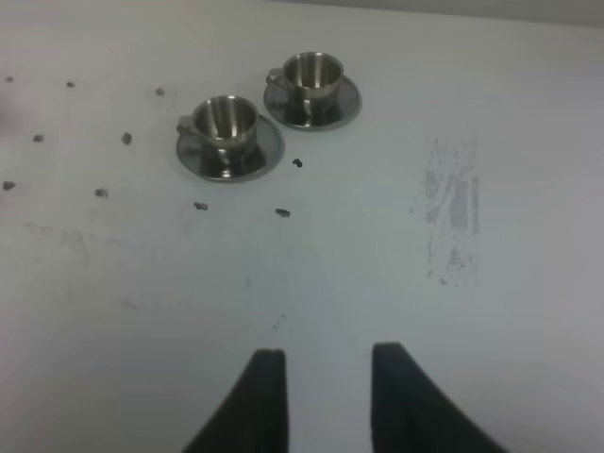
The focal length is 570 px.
How much further away from here is pixel (396,220) than pixel (417,345)?
a) 11.6 cm b) 7.5 cm
=> b) 7.5 cm
What's the depth of pixel (582,195) in this frame?
a) 18.0 cm b) 29.8 cm c) 49.2 cm
=> c) 49.2 cm
Could you tell me how far apart pixel (396,220) and pixel (390,278) really are?
a) 11.0 cm b) 6.0 cm c) 1.8 cm d) 3.3 cm
=> b) 6.0 cm
Between pixel (417,345) and pixel (481,302), what's the distance?
a) 3.8 cm b) 6.2 cm c) 10.3 cm d) 17.1 cm
=> b) 6.2 cm
Give the depth of pixel (481,302) relative to the camera.
a) 42.3 cm b) 23.0 cm
=> a) 42.3 cm
please estimate depth for pixel (279,281)
a) 71.8 cm b) 26.5 cm c) 43.6 cm
=> c) 43.6 cm
Can you measure pixel (582,195) to pixel (279,281)?
a) 26.9 cm b) 38.9 cm
=> a) 26.9 cm
What is the distance between the camera and pixel (421,86)?
a) 90.8 cm b) 59.7 cm
=> b) 59.7 cm
